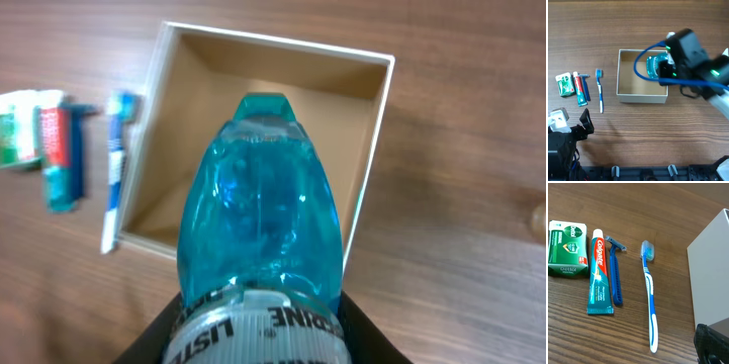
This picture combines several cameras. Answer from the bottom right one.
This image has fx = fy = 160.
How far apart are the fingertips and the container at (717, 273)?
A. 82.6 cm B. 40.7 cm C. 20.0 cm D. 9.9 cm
C.
